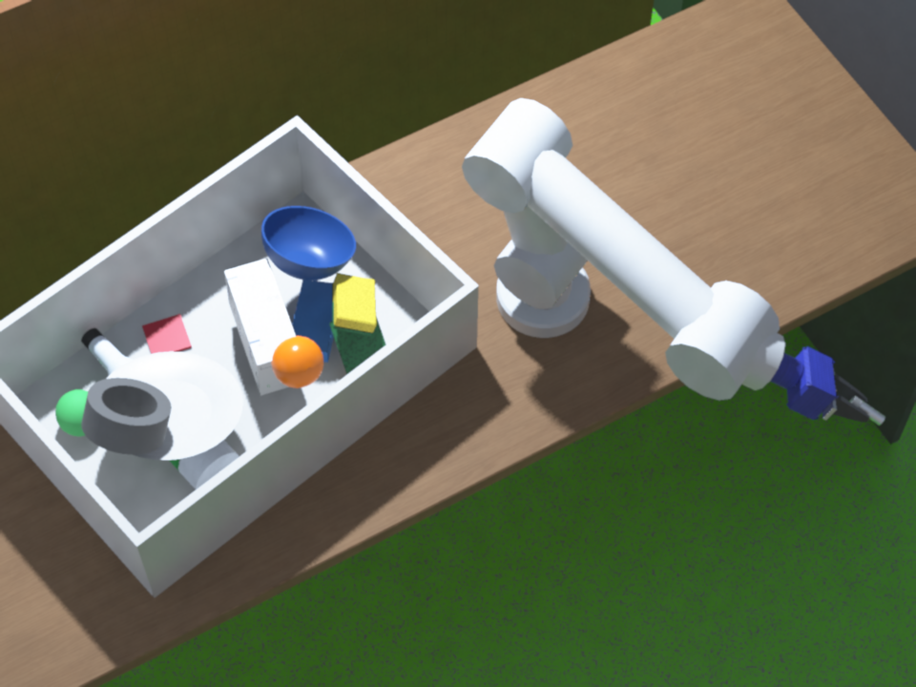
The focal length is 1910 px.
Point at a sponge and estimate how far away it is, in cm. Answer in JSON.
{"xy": [354, 303], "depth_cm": 271.1}
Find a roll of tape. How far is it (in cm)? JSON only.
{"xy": [121, 427], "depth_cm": 254.1}
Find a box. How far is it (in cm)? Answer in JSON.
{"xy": [315, 315], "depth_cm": 281.7}
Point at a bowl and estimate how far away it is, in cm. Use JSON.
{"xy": [306, 242], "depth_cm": 280.6}
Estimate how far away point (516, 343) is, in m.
2.832
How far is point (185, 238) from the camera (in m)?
2.816
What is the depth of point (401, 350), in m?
2.646
